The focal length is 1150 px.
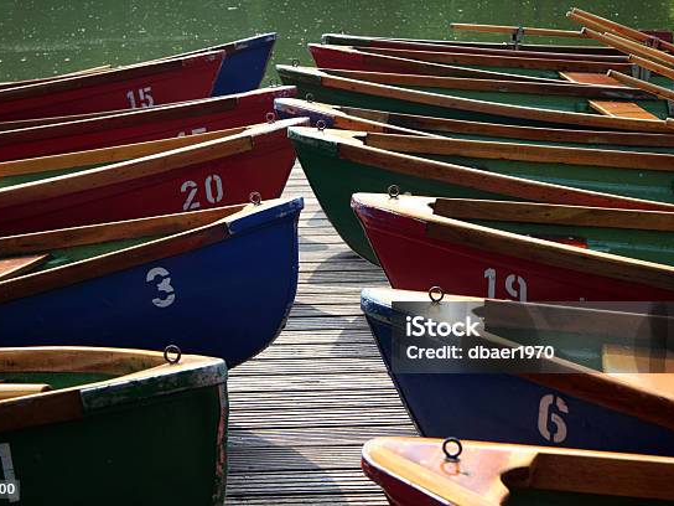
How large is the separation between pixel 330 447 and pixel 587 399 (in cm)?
118

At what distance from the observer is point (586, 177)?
4.92 m

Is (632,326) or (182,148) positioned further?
(182,148)

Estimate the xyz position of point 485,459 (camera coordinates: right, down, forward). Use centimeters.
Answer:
(30, 42, 237)

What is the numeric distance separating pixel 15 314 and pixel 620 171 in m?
2.62

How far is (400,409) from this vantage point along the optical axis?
4007 millimetres

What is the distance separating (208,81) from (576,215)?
3.09 m

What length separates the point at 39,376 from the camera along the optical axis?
3131mm

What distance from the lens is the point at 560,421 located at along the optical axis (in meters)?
2.87

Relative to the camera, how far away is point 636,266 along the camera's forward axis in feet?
11.1

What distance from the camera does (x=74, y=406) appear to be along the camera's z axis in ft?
8.82

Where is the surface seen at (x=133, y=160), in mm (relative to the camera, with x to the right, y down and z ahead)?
(-821, -372, 4639)

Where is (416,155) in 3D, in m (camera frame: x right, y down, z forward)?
(0.34, -0.42, 4.94)

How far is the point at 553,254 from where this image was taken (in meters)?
3.47

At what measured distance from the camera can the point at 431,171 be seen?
4.50 meters

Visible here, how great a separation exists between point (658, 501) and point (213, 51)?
475 centimetres

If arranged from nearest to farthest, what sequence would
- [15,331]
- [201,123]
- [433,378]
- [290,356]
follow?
[433,378], [15,331], [290,356], [201,123]

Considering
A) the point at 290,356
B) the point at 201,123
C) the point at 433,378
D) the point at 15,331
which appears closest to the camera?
the point at 433,378

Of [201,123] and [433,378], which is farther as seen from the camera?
[201,123]

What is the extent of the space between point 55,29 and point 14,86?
33.1 feet

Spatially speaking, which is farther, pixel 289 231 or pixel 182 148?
pixel 182 148

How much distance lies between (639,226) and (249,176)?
1580 millimetres

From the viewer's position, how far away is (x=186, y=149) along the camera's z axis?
4540mm
